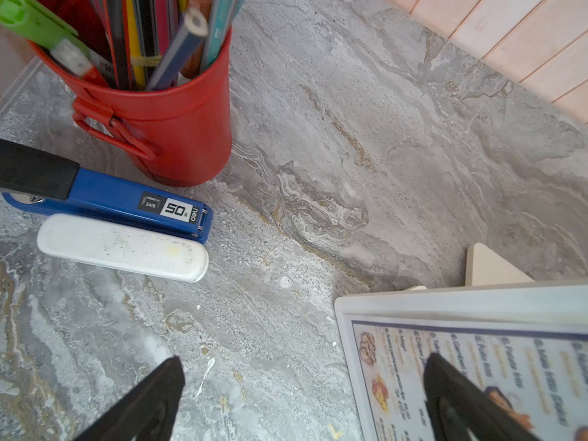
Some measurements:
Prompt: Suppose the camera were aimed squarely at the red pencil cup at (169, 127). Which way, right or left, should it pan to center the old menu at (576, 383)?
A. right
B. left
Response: A

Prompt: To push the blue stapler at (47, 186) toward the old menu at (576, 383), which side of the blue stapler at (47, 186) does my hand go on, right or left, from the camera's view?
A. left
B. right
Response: A

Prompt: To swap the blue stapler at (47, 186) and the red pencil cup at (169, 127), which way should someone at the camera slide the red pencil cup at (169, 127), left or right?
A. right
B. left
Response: B

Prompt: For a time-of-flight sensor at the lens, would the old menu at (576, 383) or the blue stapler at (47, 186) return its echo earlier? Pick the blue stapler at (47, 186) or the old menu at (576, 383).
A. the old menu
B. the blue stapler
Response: A

